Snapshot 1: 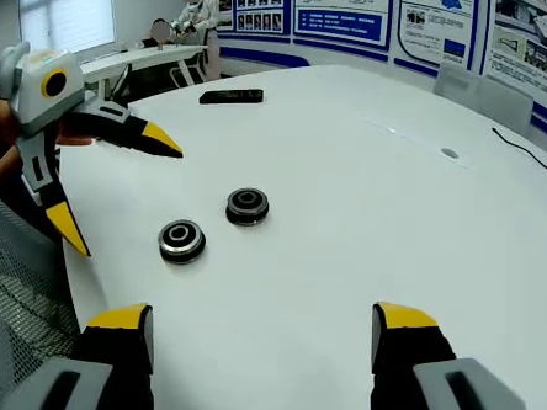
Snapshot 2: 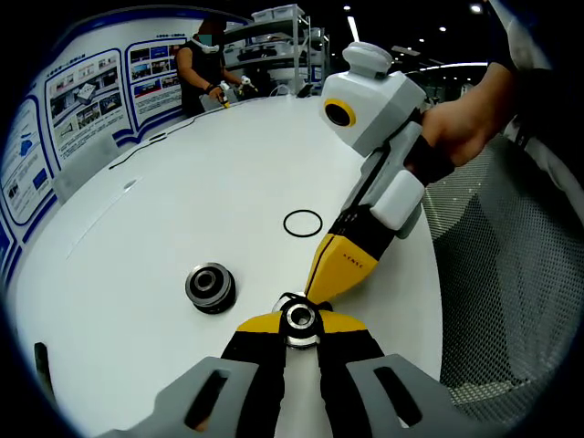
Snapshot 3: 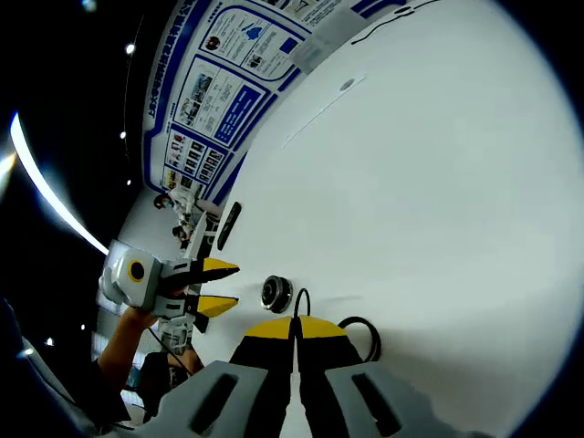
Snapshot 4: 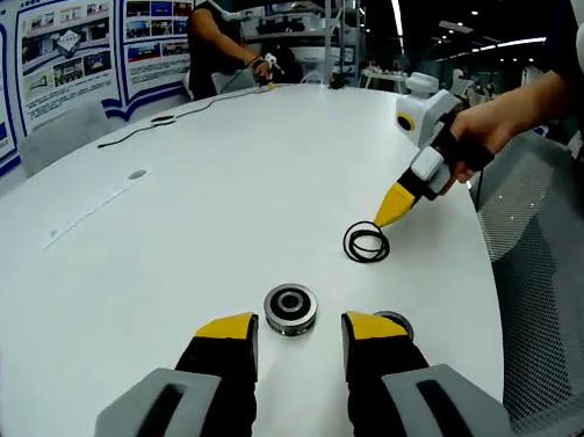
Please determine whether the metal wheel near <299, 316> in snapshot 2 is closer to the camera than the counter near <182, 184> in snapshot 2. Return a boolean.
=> true
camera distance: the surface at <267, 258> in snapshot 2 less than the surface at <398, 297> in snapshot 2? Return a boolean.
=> false
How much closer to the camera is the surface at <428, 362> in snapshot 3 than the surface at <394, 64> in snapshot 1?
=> 67.7 in
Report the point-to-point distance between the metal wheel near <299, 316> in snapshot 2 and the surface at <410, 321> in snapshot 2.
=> 3.7 in
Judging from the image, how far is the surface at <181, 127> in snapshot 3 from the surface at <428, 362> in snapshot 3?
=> 122.0 in
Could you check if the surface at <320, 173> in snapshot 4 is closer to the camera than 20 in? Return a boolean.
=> true
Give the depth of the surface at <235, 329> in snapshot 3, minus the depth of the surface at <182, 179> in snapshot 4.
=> -4.4 in
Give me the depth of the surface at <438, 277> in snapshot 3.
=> 3.6 in
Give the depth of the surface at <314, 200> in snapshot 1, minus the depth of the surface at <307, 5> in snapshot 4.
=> -86.2 in
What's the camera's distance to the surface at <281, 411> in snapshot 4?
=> 5.1 in
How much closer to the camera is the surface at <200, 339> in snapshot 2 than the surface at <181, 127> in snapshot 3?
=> 80.3 in
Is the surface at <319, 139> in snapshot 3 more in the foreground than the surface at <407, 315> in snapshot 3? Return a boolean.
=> false
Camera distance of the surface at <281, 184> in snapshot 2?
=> 11.0 in
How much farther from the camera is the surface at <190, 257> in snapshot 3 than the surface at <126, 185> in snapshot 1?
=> 57.4 in
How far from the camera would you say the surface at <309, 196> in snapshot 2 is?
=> 10.0 in
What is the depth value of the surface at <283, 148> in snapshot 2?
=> 15.4 in
